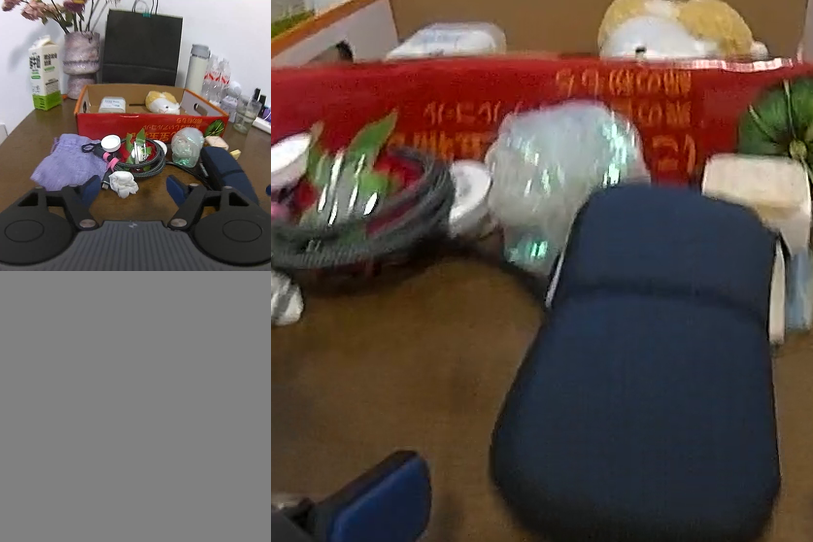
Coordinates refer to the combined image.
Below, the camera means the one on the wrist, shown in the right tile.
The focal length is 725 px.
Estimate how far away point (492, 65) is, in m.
0.302
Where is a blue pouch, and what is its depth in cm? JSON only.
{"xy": [644, 367], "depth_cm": 18.5}
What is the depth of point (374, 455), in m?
0.203
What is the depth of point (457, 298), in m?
0.270
